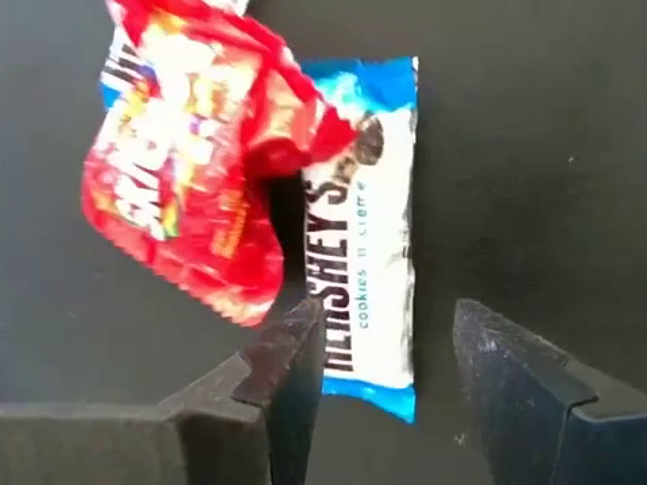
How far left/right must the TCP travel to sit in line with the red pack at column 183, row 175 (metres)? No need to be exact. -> I'd say 0.05 metres to the left.
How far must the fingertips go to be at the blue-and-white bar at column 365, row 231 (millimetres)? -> 24 millimetres.
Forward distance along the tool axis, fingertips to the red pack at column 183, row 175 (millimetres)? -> I'd say 8 millimetres.
